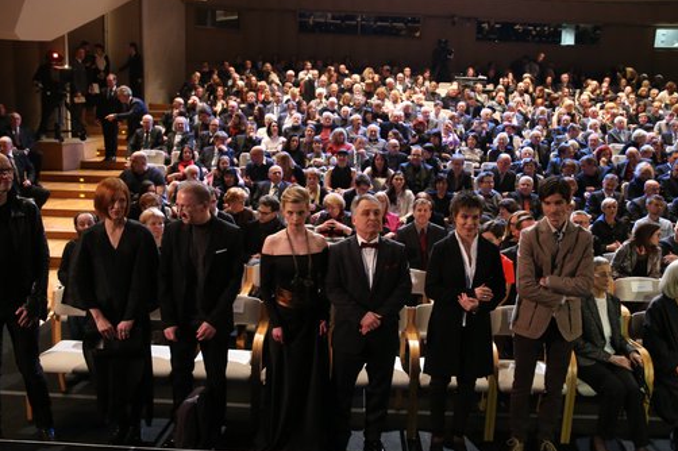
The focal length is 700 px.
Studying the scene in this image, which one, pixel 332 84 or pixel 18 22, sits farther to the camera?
pixel 332 84

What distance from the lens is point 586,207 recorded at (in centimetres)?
673

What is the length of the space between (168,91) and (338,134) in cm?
742

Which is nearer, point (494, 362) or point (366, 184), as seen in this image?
point (494, 362)

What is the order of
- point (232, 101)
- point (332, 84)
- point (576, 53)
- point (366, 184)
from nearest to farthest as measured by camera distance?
1. point (366, 184)
2. point (232, 101)
3. point (332, 84)
4. point (576, 53)

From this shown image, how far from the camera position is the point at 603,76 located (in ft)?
51.5

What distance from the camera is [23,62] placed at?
10.1m

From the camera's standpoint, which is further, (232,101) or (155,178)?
(232,101)

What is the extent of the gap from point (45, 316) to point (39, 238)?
0.38m

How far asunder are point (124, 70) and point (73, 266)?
10020 mm

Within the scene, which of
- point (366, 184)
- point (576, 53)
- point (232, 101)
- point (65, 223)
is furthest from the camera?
point (576, 53)

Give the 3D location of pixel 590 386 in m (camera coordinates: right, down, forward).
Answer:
(1.33, 0.85, 3.64)

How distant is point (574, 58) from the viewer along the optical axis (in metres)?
16.1

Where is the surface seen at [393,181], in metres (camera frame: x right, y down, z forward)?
(0.50, -0.40, 6.39)

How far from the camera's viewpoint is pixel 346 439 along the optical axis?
3.42 m

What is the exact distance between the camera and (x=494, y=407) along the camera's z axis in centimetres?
359

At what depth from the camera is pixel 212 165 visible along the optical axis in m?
7.63

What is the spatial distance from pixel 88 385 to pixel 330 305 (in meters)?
1.76

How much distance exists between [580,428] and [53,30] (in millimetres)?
7844

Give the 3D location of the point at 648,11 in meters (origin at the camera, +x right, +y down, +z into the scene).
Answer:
(7.05, -4.87, 15.72)

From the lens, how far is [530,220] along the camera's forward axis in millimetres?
4678

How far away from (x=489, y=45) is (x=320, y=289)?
1396 centimetres

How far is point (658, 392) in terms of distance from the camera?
142 inches
